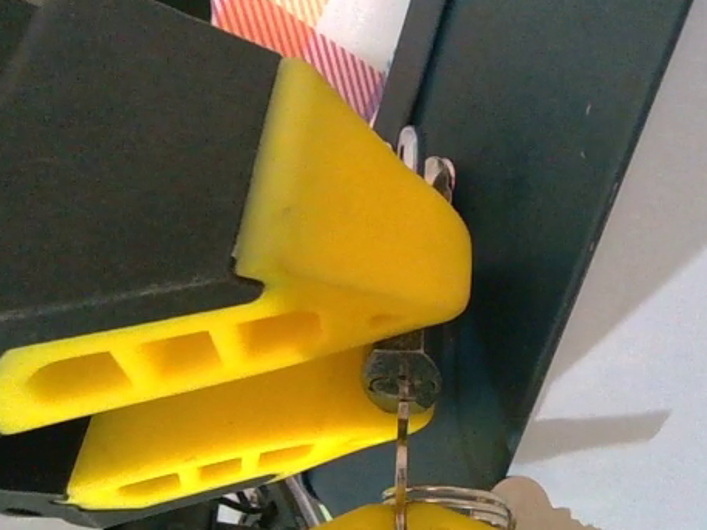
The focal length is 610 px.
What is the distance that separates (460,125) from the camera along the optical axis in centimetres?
14.3

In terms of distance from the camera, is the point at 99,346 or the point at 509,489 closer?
the point at 99,346

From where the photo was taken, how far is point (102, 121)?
6.9 cm

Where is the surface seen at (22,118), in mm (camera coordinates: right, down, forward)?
(-35, -16, 68)

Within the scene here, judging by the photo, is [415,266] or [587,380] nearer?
[415,266]

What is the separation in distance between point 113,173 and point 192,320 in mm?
17

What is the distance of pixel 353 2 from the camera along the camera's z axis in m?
0.642

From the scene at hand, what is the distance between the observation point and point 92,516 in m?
0.105

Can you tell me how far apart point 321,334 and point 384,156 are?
26mm

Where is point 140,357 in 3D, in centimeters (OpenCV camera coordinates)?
(-2.5, 1.1, 7.1)

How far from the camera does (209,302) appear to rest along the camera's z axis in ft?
0.207

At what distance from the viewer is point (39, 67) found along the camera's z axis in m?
0.072

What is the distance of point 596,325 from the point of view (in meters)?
0.104

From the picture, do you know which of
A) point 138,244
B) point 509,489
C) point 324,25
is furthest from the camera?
point 324,25

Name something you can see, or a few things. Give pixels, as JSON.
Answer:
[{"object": "key ring", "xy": [444, 498]}]

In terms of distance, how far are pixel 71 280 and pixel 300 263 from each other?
0.072 ft

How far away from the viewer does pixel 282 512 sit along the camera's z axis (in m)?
0.451

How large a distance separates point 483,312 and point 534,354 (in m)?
0.018
